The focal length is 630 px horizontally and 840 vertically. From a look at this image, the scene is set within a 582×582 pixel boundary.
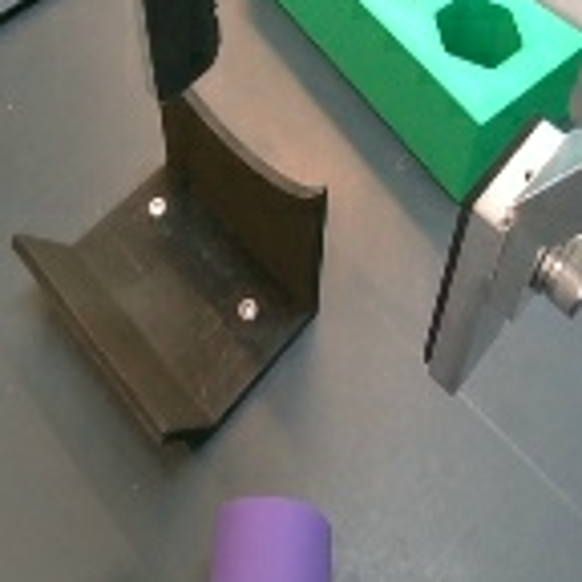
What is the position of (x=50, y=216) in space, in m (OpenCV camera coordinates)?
(-0.143, -0.033, 0.372)

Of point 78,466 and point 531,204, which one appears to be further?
point 78,466

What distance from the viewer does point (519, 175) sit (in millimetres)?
112

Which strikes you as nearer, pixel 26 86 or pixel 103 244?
pixel 103 244

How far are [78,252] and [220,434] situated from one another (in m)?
0.12

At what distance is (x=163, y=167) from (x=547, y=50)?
232 mm

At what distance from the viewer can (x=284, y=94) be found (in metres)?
0.42

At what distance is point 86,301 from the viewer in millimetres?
314

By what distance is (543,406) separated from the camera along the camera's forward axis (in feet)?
1.06

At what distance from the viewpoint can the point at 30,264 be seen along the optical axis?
311mm

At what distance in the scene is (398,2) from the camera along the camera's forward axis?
1.276 ft

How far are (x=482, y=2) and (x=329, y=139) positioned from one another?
11.3cm

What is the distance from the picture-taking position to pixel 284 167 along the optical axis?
394 millimetres

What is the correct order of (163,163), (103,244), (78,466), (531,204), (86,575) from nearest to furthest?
(531,204) → (86,575) → (78,466) → (103,244) → (163,163)

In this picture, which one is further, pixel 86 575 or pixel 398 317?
pixel 398 317

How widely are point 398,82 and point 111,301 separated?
0.20m

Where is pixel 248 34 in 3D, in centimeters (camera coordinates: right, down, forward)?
(-3.0, -13.7, 45.1)

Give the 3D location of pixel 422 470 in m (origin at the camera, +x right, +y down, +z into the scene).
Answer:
(0.064, 0.066, 0.306)

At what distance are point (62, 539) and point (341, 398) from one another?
14.4 centimetres

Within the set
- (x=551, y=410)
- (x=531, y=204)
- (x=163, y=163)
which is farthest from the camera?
(x=163, y=163)

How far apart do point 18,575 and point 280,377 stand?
142 mm

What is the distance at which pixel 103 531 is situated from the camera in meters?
0.29

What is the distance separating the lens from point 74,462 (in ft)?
0.99
